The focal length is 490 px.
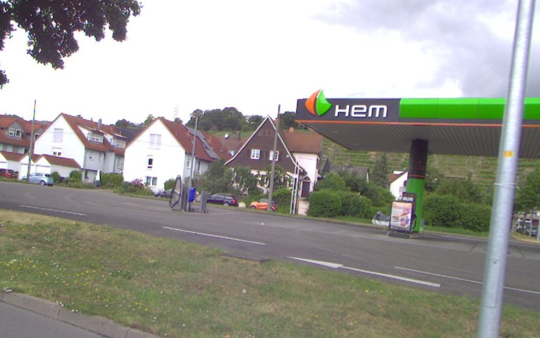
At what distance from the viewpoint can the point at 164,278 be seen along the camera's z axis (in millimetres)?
6950

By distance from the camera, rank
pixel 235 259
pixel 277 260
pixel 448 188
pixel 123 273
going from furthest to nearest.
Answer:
pixel 448 188 > pixel 277 260 > pixel 235 259 > pixel 123 273

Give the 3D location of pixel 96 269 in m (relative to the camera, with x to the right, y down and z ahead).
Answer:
(-2.69, 1.48, 7.18)

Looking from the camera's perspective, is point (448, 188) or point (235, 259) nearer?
point (235, 259)

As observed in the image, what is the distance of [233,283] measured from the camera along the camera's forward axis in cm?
693

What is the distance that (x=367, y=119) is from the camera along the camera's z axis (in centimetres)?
2133

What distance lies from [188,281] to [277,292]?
131 centimetres

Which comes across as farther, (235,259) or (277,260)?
(277,260)

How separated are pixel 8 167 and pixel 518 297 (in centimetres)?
6977

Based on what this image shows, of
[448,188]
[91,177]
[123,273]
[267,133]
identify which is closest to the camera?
[123,273]

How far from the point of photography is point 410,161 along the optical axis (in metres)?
24.6

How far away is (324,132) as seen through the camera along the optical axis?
2510 centimetres

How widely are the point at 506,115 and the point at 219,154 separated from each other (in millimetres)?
68499

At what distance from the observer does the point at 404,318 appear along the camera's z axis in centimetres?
602

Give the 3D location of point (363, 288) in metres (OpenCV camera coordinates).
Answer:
(1.36, 1.71, 7.34)

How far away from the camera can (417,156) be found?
24.4 m

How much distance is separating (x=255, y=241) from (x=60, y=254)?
5.30 m

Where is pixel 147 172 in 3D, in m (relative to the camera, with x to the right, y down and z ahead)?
(-16.33, 0.44, 63.50)

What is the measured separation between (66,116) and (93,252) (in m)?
67.5

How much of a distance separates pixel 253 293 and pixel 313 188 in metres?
55.5

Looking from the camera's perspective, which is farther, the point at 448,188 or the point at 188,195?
the point at 448,188

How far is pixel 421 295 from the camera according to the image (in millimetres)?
7395

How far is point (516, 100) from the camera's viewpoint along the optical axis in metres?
4.54
